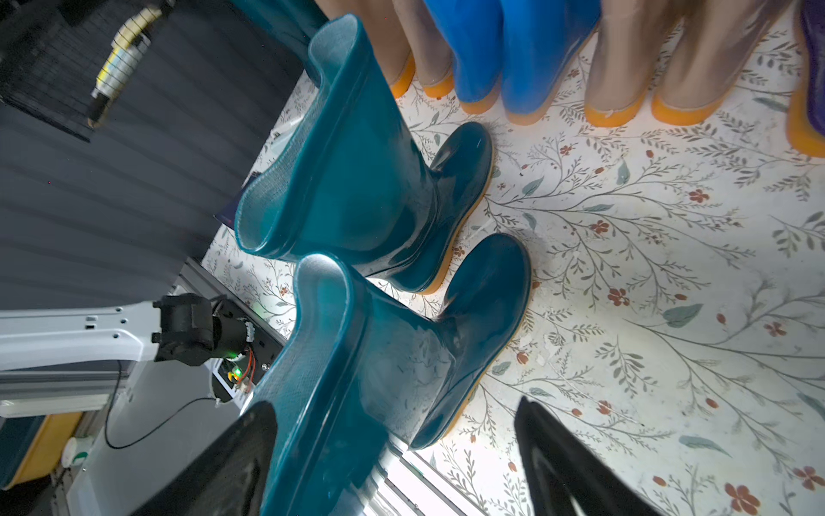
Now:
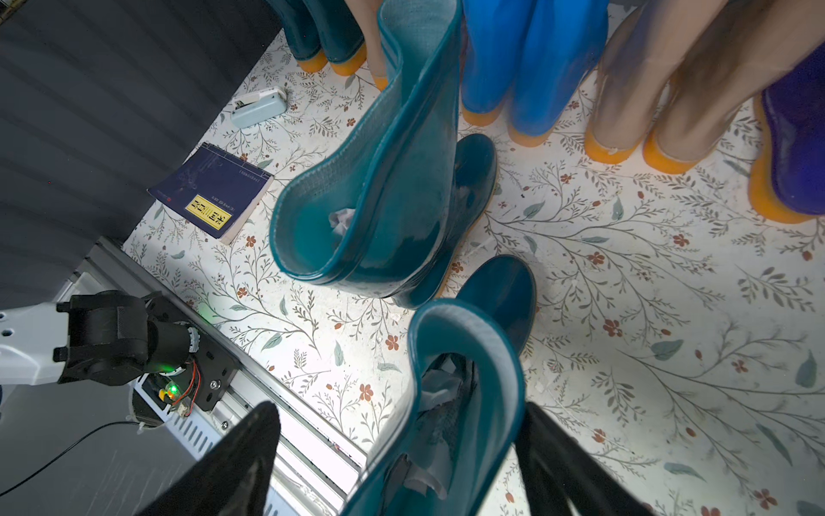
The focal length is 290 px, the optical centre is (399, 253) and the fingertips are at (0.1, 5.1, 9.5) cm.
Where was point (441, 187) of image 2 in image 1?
[393, 179]
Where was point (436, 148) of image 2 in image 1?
[368, 147]
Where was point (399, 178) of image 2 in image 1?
[330, 173]
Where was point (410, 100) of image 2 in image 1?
[323, 109]
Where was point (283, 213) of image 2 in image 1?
[245, 211]
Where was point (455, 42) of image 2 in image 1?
[363, 55]
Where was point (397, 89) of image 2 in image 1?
[319, 104]
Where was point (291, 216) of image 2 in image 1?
[253, 213]
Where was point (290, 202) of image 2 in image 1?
[252, 202]
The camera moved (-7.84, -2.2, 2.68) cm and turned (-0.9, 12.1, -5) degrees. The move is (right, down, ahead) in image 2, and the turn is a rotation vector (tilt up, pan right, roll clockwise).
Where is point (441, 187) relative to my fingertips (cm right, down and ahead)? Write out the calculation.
In image 1: (393, 179)
Lens distortion: small
Without the rotation = (393, 179) rotated by (0.9, -12.1, 5) degrees = (337, 169)
Shift in x = 337 − 441 = -104 px
Pixels from centre = 337 − 399 = -62 px
Depth = (focal length × move right − pixels from centre × move ahead) / shift = (290 × (-7.84) − (-62) × 2.68) / (-104) = (-2273.6 − (-166.16)) / (-104) = -2107.44 / (-104) = 20.3 cm
Right of the camera ≈ 2.9 cm
Down from the camera ≈ -4.3 cm
Offset = (right, down, depth) − fingertips = (2.9, -4.3, 20.3) − (0.1, 5.1, 9.5) = (2.8, -9.4, 10.8) cm
Would closing now pinch that exact spot? no
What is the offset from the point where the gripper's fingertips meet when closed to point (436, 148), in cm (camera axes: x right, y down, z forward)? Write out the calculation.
In image 1: (368, 147)
Lens distortion: small
Without the rotation = (368, 147) rotated by (0.9, -12.1, 5) degrees = (314, 132)
Shift in x = 314 − 436 = -122 px
Pixels from centre = 314 − 399 = -85 px
Depth = (focal length × move right − pixels from centre × move ahead) / shift = (290 × (-7.84) − (-85) × 2.68) / (-122) = (-2273.6 − (-227.8)) / (-122) = -2045.8 / (-122) = 16.8 cm
Right of the camera ≈ 2.2 cm
Down from the camera ≈ -5.6 cm
Offset = (right, down, depth) − fingertips = (2.2, -5.6, 16.8) − (0.1, 5.1, 9.5) = (2.1, -10.7, 7.3) cm
Would closing now pinch that exact spot? no
